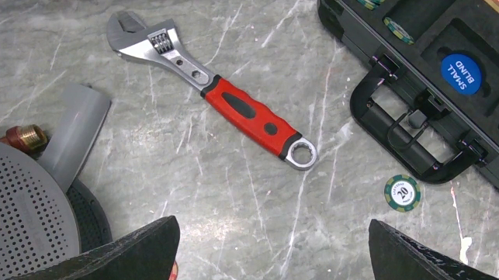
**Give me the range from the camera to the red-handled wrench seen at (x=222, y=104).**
Its depth is about 33.7 centimetres.

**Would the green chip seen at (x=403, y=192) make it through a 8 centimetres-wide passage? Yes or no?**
Yes

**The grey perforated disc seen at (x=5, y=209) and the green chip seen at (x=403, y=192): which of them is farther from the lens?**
The green chip is more distant.

